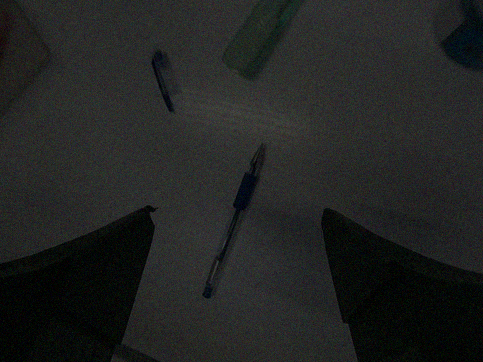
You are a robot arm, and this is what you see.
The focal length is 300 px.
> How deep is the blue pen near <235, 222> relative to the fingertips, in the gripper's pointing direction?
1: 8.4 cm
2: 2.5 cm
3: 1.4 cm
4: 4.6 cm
4
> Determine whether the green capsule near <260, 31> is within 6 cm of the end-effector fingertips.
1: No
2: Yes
1
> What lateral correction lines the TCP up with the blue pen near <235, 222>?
0.4 cm left
